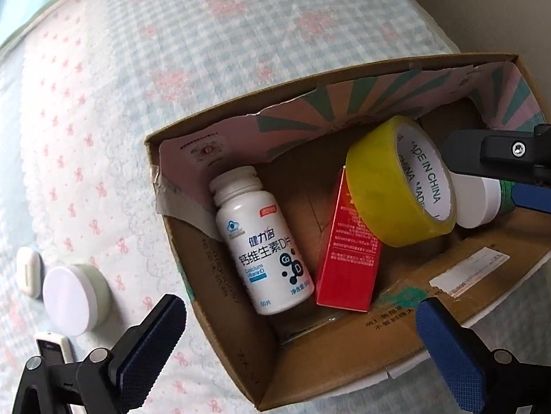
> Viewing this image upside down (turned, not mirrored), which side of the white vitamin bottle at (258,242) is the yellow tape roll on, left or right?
left
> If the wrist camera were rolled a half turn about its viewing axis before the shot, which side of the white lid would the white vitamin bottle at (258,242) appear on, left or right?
right
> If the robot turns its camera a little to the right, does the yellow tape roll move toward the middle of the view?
yes
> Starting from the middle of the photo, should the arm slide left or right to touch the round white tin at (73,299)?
left
